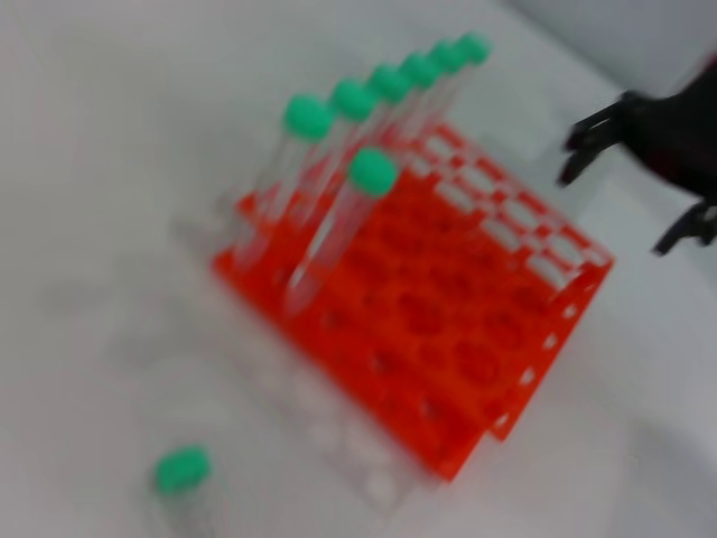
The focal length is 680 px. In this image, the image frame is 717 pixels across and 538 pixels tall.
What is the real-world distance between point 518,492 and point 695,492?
146 mm

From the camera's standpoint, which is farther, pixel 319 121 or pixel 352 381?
pixel 352 381

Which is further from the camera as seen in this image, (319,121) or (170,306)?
(170,306)

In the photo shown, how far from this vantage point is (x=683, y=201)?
2.328 feet

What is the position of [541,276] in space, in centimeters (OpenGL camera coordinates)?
(11.9, -0.3, -42.5)

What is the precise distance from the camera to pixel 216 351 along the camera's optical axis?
1.099 ft

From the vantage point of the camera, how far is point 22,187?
0.34 meters

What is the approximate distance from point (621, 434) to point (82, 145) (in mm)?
367

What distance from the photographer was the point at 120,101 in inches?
16.47

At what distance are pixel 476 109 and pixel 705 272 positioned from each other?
0.26 meters

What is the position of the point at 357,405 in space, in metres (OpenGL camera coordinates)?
(0.004, -0.069, -0.354)

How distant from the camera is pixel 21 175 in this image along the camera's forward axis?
34.9 centimetres

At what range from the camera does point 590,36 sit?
84.0 cm

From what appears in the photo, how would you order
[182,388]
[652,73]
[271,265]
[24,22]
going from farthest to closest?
1. [652,73]
2. [24,22]
3. [271,265]
4. [182,388]

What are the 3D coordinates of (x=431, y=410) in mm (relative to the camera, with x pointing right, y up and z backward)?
(40, -69, -339)

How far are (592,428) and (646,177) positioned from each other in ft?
1.22

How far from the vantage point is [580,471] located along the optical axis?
399 millimetres

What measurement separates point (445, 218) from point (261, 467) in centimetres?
18.7

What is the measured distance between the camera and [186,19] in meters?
0.51

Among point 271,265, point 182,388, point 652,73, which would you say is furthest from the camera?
point 652,73

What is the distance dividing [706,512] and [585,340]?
128mm

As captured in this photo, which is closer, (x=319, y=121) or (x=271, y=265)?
(x=319, y=121)

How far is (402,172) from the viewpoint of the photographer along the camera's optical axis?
439mm
